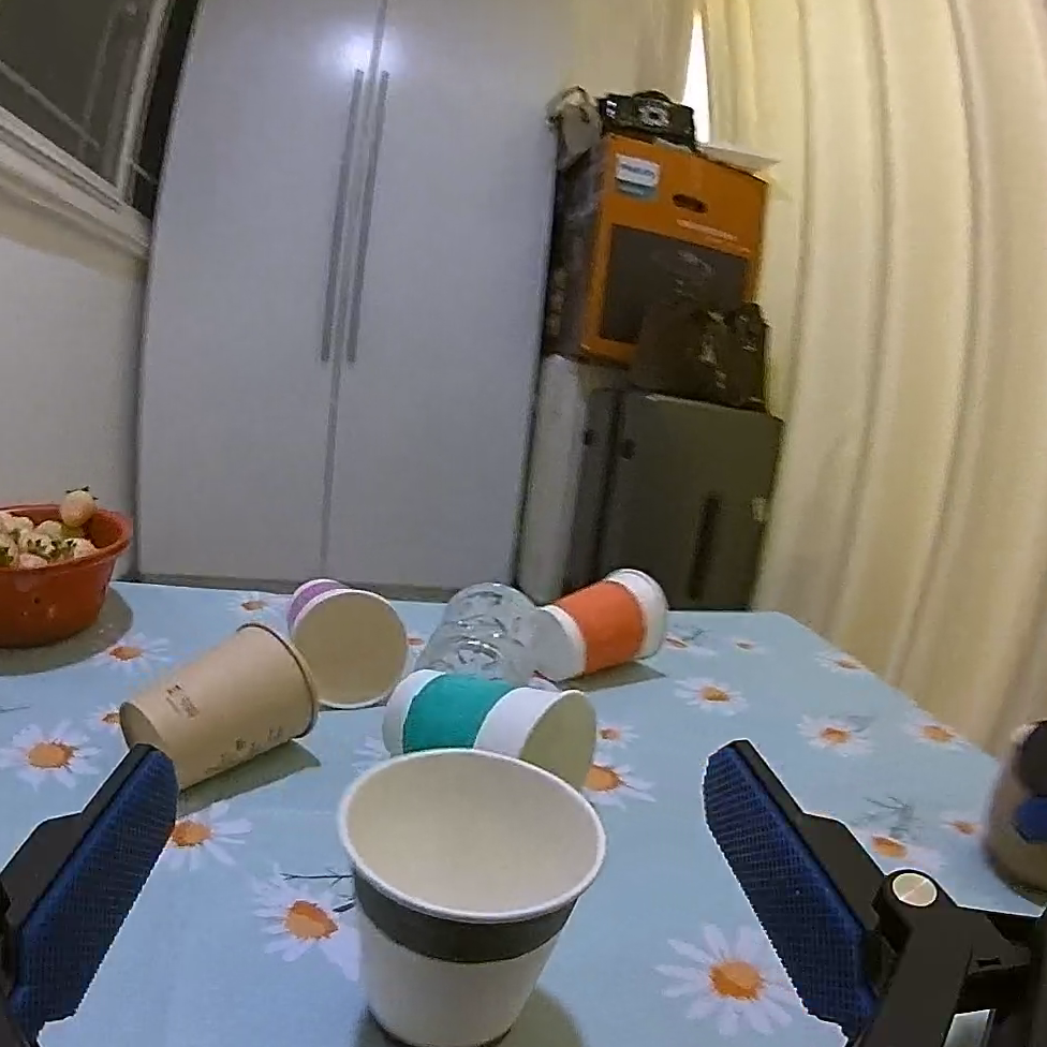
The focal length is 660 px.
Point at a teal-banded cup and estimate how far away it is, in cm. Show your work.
Position in the image: (432, 708)
Edges: (387, 706), (594, 742)
Apparent span = √((594 − 387)² + (742 − 706)²) = 210 px
Actual span ≈ 10.5 cm
Distance from the camera = focal length × actual span ÷ apparent span = 660 × 10.5 ÷ 210 = 33.0 cm
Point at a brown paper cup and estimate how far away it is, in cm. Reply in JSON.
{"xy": [241, 698], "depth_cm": 30.7}
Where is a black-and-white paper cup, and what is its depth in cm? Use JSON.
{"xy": [474, 853], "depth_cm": 18.6}
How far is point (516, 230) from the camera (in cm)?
153.2
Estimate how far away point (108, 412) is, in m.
1.38
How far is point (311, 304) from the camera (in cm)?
152.1
